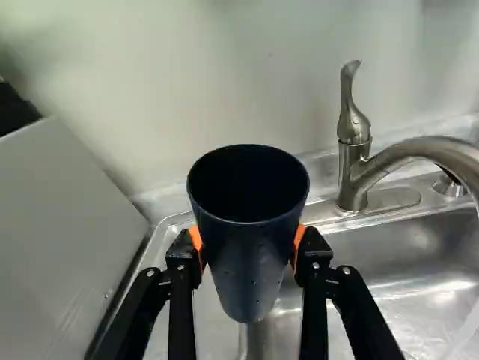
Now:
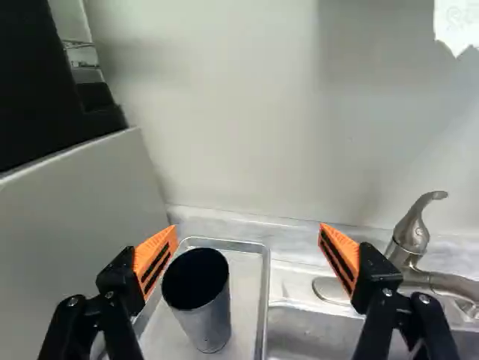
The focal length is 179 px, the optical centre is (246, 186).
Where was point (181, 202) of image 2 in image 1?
[143, 187]
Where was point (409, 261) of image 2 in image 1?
[359, 155]
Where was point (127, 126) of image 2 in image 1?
[40, 118]
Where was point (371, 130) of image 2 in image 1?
[285, 37]
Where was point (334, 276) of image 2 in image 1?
[308, 205]
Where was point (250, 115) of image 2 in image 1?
[162, 67]
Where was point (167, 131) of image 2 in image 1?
[94, 117]
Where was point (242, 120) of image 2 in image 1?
[157, 75]
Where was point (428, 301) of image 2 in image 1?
on the gripper
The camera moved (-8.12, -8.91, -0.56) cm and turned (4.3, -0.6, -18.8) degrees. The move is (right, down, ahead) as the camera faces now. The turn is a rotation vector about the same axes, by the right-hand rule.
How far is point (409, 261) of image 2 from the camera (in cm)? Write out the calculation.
In image 1: (359, 155)
Lens distortion: small
Corrected for the turn = (359, 155) rotated by (-4.3, 0.6, 18.8) degrees = (363, 207)
Disparity in y = 207 − 261 = -54 px
Pixels from centre = 207 − 186 = 21 px
Depth = (focal length × move down − pixels from centre × move ahead) / disparity = (179 × (-8.91) − 21 × (-0.56)) / (-54) = (-1594.89 − (-11.76)) / (-54) = -1583.13 / (-54) = 29.3 cm
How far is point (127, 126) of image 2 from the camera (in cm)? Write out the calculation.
In image 1: (40, 118)
Lens distortion: too large to triangulate
Estimated depth ≈ 30.5 cm
